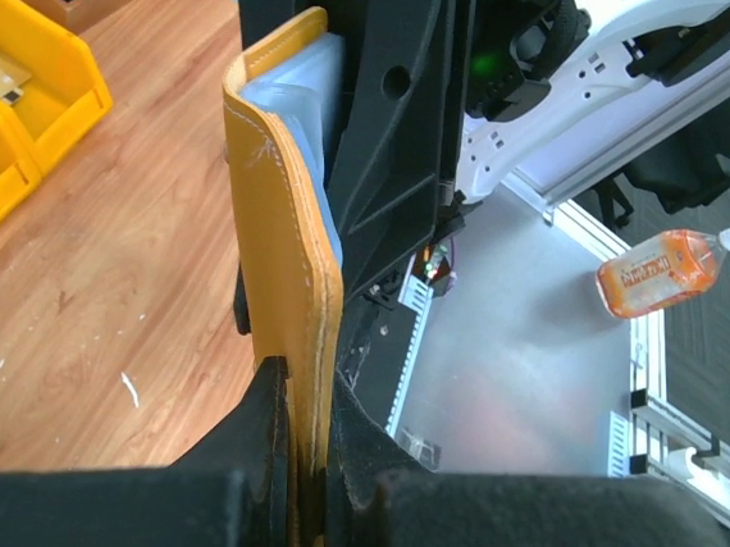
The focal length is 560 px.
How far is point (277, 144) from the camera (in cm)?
11.3
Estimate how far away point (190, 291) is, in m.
0.561
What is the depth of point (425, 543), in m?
0.035
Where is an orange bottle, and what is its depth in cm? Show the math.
Position in the image: (664, 272)
Edge pixels: (659, 235), (686, 297)
Apparent size = sqrt((686 - 659)^2 + (297 - 235)^2) = 68 px
Physical size: about 9.9 cm
Distance = focal length * physical size / apparent size = 560 * 9.9 / 68 = 81.5 cm
